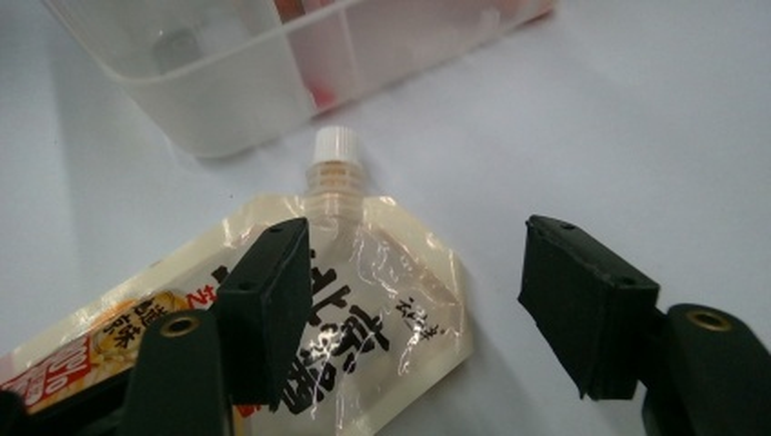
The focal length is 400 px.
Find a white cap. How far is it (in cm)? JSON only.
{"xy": [335, 138], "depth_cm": 14.6}
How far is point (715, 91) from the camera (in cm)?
17.3
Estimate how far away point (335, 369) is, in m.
0.11
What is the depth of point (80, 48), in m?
0.24
